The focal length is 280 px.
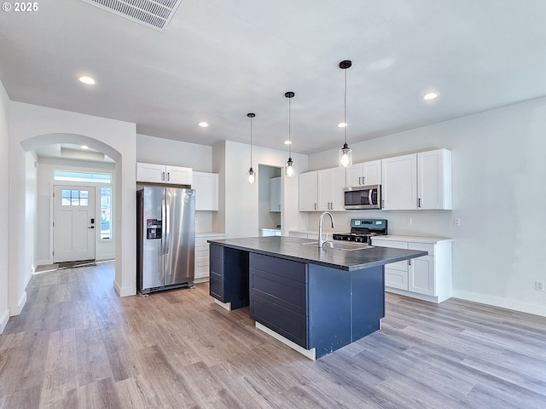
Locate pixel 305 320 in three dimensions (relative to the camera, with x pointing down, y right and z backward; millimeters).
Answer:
(984, 277, -2352)

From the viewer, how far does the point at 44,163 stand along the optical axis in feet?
22.3

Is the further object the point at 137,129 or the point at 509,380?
the point at 137,129

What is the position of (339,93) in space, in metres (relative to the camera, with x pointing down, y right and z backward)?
(-1.29, 0.78, -3.22)

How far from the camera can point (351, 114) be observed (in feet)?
12.9

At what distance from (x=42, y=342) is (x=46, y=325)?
20.8 inches

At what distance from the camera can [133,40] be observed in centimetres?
223

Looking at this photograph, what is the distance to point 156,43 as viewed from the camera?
2.27 metres

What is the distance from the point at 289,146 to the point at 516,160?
364 centimetres

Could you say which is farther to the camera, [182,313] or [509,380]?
[182,313]

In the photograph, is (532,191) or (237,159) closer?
(532,191)

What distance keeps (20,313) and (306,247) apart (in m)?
3.66

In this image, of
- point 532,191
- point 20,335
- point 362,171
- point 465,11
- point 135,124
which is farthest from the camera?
point 362,171

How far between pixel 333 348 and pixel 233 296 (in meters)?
1.53

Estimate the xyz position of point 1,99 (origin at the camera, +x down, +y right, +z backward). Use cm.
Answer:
(-111, -285, -292)

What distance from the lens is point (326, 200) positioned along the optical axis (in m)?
5.70

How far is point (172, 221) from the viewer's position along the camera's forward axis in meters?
4.48

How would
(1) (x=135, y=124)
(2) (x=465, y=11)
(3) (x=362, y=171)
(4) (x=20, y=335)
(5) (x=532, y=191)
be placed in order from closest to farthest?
1. (2) (x=465, y=11)
2. (4) (x=20, y=335)
3. (5) (x=532, y=191)
4. (1) (x=135, y=124)
5. (3) (x=362, y=171)

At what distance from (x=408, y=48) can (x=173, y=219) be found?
381 centimetres

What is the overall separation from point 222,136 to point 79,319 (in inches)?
135

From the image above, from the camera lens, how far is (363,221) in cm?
521

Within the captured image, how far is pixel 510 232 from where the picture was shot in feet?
11.9

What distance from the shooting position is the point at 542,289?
3.39m
